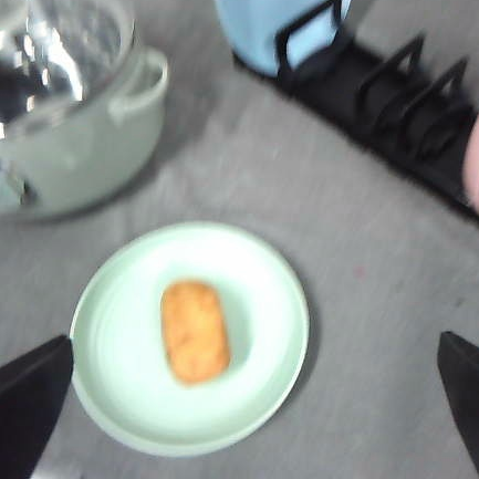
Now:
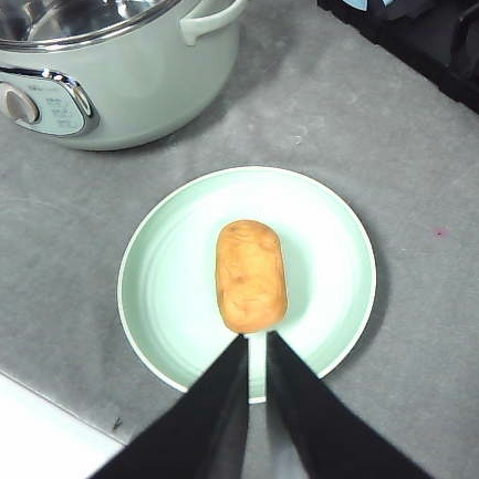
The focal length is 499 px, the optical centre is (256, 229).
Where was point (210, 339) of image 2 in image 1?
[161, 393]
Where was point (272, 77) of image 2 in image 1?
[199, 136]
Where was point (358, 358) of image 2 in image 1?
[298, 395]
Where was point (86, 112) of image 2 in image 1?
[21, 192]
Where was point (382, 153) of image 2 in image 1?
[304, 202]
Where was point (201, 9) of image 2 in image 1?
[128, 91]
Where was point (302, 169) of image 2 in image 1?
[235, 221]
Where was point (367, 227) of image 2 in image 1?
[297, 272]
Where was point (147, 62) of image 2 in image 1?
[82, 139]
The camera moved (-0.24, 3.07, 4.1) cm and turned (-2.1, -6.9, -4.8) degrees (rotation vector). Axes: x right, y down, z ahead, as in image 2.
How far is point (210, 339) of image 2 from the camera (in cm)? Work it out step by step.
Same point in image 1: (161, 393)
Lens distortion: small
With the camera's turn undone = (161, 393) rotated by (2.1, 6.9, 4.8) degrees = (211, 365)
Parallax in y = 365 - 339 = 26 px
Pixels from centre = 365 - 229 = 136 px
Depth = (focal length * move down - pixels from centre * move ahead) / parallax = (499 * 3.07 - 136 * 4.1) / 26 = (1531.93 - 557.6) / 26 = 974.33 / 26 = 37.5 cm
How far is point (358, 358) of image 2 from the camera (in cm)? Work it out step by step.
Same point in image 1: (298, 395)
Lens distortion: small
With the camera's turn undone = (298, 395) rotated by (2.1, 6.9, 4.8) degrees = (345, 383)
Parallax in y = 383 - 358 = 25 px
Pixels from centre = 383 - 229 = 154 px
Depth = (focal length * move down - pixels from centre * move ahead) / parallax = (499 * 3.07 - 154 * 4.1) / 25 = (1531.93 - 631.4) / 25 = 900.53 / 25 = 36.0 cm
